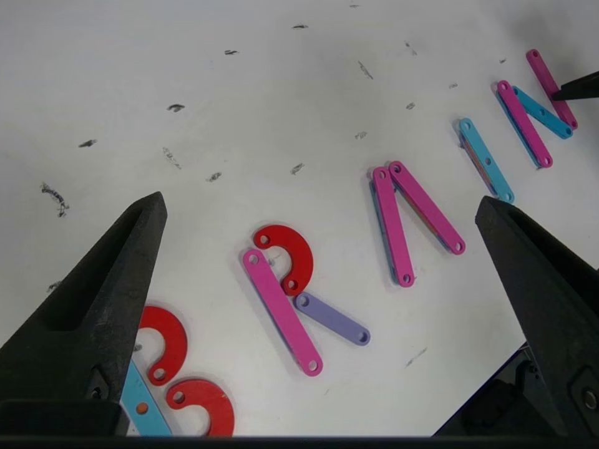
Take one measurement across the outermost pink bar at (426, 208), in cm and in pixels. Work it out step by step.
Real size ≈ 13.0 cm
Edges: (391, 163), (462, 253)
Size in pixels = √((462 - 391)² + (253 - 163)²) = 115 px
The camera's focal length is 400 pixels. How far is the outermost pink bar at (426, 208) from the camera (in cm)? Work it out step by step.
Distance from the camera = focal length × real size / size in pixels = 400 × 13.0 / 115 = 45.2 cm
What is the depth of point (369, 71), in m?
0.470
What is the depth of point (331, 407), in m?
0.382
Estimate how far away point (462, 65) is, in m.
0.521
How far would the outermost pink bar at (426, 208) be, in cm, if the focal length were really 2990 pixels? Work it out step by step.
Distance from the camera = focal length × real size / size in pixels = 2990 × 13.0 / 115 = 338.0 cm
